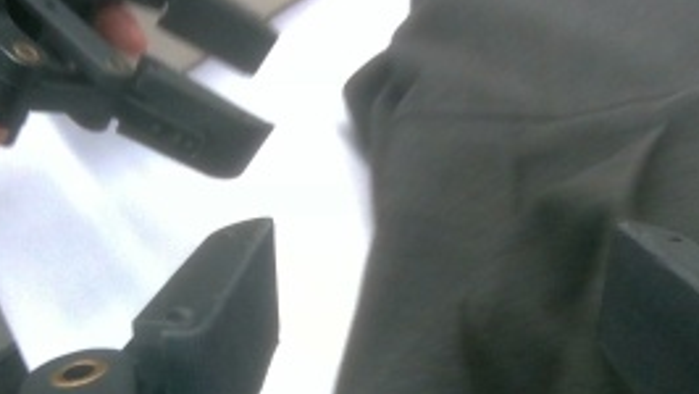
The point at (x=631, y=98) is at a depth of 23.5 centimeters.
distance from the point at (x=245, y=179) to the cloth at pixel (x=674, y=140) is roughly 19.8 centimeters
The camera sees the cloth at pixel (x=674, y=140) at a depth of 21.3 centimeters.
